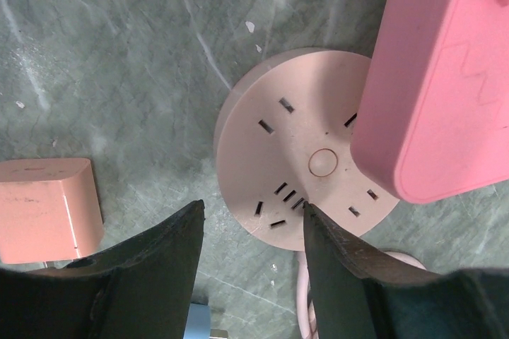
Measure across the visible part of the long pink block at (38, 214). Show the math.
Physical size ≈ 4.8 cm
Edge pixels: (28, 160), (47, 260)
Apparent size = √((47 - 28)² + (260 - 160)²) = 102 px
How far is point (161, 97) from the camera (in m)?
0.148
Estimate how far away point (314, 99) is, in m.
0.131
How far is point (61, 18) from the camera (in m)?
0.128
